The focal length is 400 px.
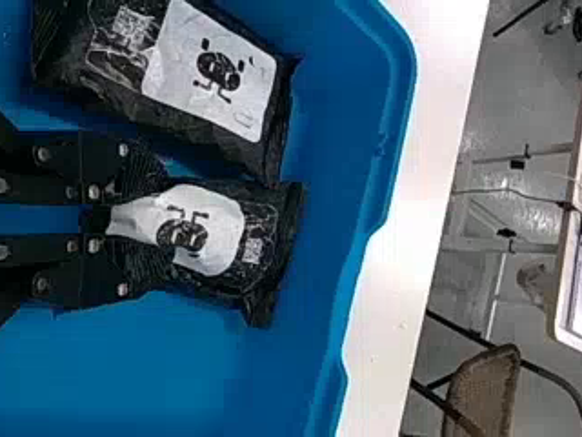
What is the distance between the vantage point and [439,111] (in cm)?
39.8

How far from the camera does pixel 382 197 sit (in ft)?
0.764

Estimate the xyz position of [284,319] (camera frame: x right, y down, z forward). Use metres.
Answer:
(-0.004, 0.062, 0.244)

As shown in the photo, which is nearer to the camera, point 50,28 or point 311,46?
point 50,28

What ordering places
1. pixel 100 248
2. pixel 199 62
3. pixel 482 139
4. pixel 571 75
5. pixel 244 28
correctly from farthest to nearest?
pixel 571 75, pixel 482 139, pixel 244 28, pixel 199 62, pixel 100 248

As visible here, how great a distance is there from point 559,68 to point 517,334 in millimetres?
1739

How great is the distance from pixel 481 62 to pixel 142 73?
85.78 inches

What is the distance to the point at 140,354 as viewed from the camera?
0.724 ft

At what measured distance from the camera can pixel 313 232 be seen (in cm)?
25.0

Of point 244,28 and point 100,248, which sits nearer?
point 100,248

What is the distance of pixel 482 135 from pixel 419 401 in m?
1.328

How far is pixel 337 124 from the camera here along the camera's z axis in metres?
0.264

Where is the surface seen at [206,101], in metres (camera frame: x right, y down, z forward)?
(-0.044, -0.061, 0.204)

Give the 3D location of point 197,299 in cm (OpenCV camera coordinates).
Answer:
(-5.7, 4.9, 24.1)

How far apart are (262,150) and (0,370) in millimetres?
166

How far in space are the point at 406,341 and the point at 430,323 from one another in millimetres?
1507

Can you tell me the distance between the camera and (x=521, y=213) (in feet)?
7.455

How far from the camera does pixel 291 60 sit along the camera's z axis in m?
0.245

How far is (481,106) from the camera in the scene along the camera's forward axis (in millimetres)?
1974

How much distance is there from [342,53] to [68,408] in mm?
251

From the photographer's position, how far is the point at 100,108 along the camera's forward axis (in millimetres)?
184

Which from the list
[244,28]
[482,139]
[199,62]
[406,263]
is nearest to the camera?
[199,62]

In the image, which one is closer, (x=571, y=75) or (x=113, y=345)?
(x=113, y=345)
